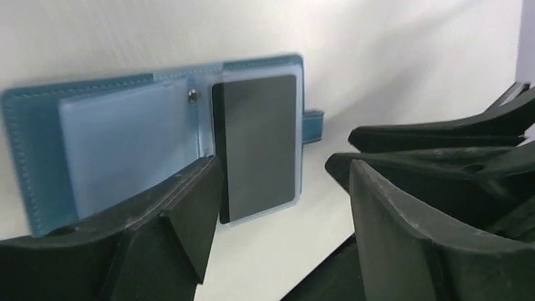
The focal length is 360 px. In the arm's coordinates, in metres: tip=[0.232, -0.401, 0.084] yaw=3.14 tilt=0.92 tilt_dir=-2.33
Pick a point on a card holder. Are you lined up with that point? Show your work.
Card holder: pixel (94, 143)
Going straight down, the gripper lands at: (212, 130)
Gap right in the picture ≈ -0.058 m
Gap up in the picture ≈ 0.006 m, ignoring height (the point only appears below the landing spot because of the viewpoint)
Picture right, in the arm's axes = (cos(yaw), sin(yaw)) = (cos(3.14), sin(3.14)) = (-1.000, 0.002)
Picture up, in the arm's axes = (-sin(yaw), cos(yaw)) = (-0.002, -1.000)
Move = gap right × picture right + gap up × picture up = -0.058 × (-1.000, 0.002) + 0.006 × (-0.002, -1.000) = (0.058, -0.006) m
New position = tip + move = (0.232, -0.401) + (0.058, -0.006) = (0.290, -0.407) m
Distance to move = √(0.058² + (-0.006)²) = 0.058 m
Lined up (within 0.02 m)? 0.058 ≥ 0.02, so no
